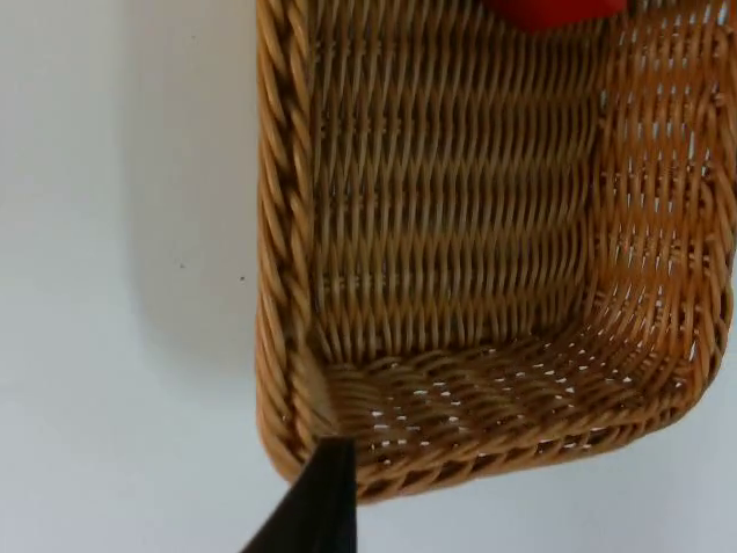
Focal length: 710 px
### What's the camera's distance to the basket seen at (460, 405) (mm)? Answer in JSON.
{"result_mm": 249}

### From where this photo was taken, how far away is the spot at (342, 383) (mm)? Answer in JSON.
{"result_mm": 253}

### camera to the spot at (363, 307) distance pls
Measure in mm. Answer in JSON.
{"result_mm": 264}

